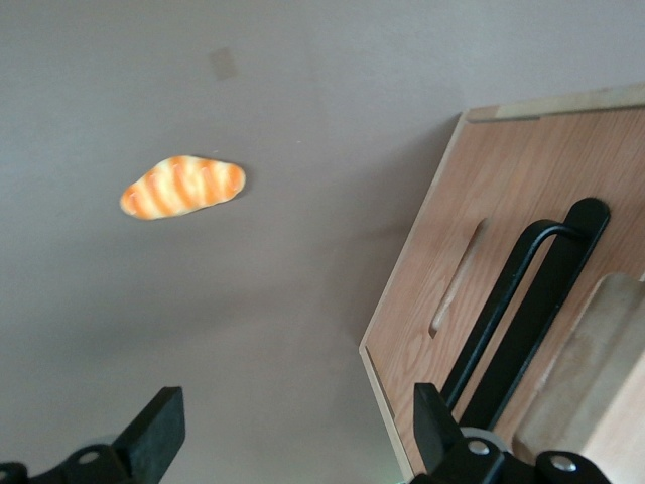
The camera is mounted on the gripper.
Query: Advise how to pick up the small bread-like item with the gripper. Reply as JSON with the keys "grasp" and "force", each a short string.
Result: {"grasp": "close the jaws across its narrow middle", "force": "gentle, to avoid squashing it"}
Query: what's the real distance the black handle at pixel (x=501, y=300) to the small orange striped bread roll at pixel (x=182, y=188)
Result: 331 millimeters
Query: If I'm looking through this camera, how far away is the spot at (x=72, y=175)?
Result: 431 millimeters
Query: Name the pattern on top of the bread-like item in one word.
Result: Stripes
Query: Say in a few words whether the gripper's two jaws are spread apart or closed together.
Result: Spread apart
